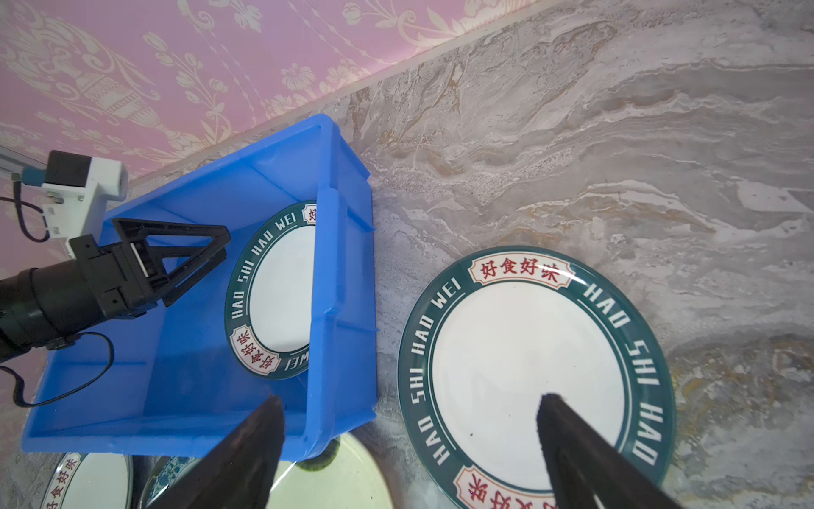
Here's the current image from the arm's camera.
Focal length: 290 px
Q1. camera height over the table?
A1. The camera is at 25.2 centimetres.

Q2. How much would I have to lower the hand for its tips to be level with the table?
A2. The drop is 15.5 centimetres.

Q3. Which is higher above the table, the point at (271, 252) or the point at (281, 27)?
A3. It's the point at (281, 27).

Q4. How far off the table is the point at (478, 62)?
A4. It's 0.0 centimetres up.

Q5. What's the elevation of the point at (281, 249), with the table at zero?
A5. Its height is 1.7 centimetres.

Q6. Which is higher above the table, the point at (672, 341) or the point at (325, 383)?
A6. It's the point at (325, 383).

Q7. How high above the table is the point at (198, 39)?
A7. Its height is 11.6 centimetres.

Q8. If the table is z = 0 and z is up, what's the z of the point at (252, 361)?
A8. Its height is 3.0 centimetres.

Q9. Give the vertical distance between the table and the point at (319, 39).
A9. Its height is 5.4 centimetres.

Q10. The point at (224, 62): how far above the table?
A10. It's 8.4 centimetres up.

